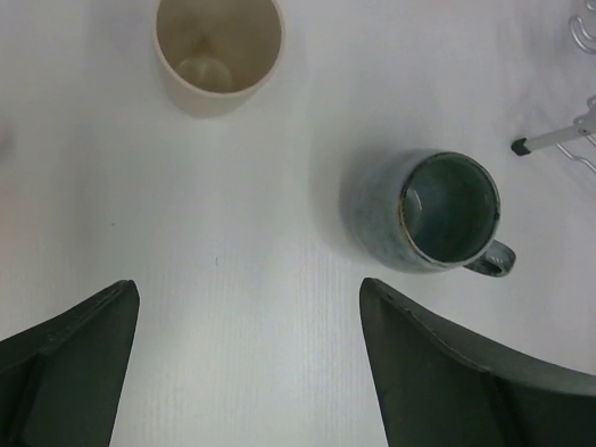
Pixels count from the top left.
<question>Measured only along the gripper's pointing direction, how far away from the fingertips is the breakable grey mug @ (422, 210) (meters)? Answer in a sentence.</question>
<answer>Along where the gripper points, the separation between its tips and the breakable grey mug @ (422, 210) is 0.177 meters.</answer>
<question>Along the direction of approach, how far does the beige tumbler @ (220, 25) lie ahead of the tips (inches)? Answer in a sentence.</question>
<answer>The along-axis distance from the fingertips to the beige tumbler @ (220, 25) works out to 9.2 inches.</answer>
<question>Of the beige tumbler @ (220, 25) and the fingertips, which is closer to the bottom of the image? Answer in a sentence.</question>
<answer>The fingertips are closer to the bottom edge than the beige tumbler @ (220, 25).</answer>
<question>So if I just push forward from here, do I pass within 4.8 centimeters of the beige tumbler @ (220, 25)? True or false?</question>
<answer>true</answer>
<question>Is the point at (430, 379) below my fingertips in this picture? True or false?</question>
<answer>True.</answer>
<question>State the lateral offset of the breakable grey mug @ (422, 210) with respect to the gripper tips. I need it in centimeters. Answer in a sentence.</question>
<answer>The arm's lateral step to align the jaws with the breakable grey mug @ (422, 210) is 14.8 centimeters to the right.</answer>
